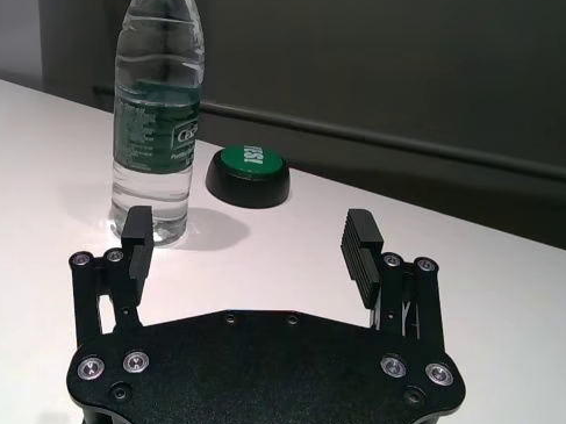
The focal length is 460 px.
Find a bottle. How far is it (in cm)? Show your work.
Position in the image: (160, 40)
Opposite edges: (115, 86), (200, 92)
Size in pixels = sqrt((200 - 115)**2 + (92 - 86)**2) = 85 px
Real size ~ 5.7 cm
Distance = focal length * real size / size in pixels = 460 * 5.7 / 85 = 30.8 cm
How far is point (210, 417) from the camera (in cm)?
8.9
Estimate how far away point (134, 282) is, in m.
0.136
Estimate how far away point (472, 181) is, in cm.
91.5
